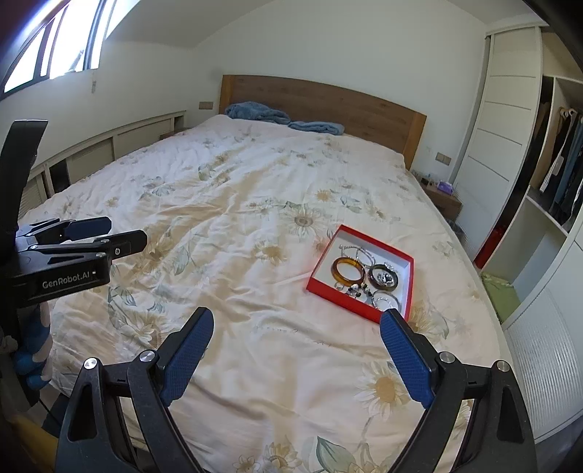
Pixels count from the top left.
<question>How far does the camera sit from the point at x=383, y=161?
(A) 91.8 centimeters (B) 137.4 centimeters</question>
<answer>B</answer>
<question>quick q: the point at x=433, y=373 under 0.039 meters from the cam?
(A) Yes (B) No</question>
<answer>B</answer>
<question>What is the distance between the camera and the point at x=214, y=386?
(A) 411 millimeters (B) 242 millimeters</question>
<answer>B</answer>
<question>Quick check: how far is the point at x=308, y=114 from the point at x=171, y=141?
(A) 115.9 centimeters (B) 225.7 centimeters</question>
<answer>A</answer>
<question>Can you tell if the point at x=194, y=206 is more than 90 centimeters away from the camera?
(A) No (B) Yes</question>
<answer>A</answer>
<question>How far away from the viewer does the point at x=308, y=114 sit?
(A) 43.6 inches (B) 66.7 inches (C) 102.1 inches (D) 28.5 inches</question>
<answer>B</answer>
